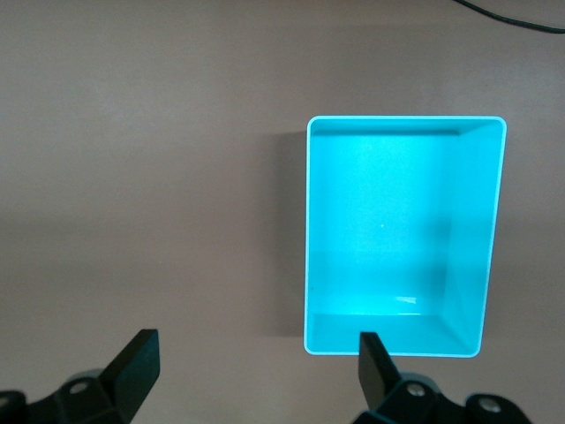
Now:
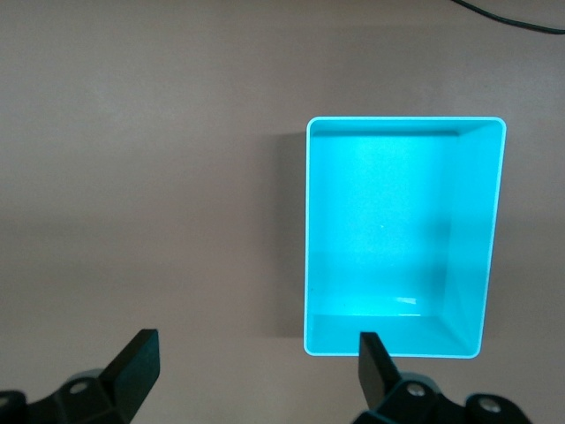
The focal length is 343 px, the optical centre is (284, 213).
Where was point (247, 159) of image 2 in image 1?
[247, 158]
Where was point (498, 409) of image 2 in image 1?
on the gripper
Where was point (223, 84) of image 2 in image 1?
[224, 83]
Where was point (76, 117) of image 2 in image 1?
[76, 116]
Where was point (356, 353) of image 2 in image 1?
[356, 353]
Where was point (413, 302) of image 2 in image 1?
[413, 301]
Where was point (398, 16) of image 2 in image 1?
[399, 15]
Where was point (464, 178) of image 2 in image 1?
[465, 178]
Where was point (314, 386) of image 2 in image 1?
[314, 385]
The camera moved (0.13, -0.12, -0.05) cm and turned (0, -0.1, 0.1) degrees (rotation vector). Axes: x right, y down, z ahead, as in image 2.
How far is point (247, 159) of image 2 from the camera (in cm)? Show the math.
Same point in image 1: (247, 158)
Lens distortion: small
Corrected for the turn = (247, 158) rotated by (0, 0.1, -0.1) degrees = (248, 158)
Disparity in x = 248 - 247 = 1 px, too small to triangulate
Depth by eye ≈ 48.1 cm
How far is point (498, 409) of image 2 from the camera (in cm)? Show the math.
Same point in image 1: it moves with the camera, so can't triangulate
Depth by eye ≈ 9.2 cm
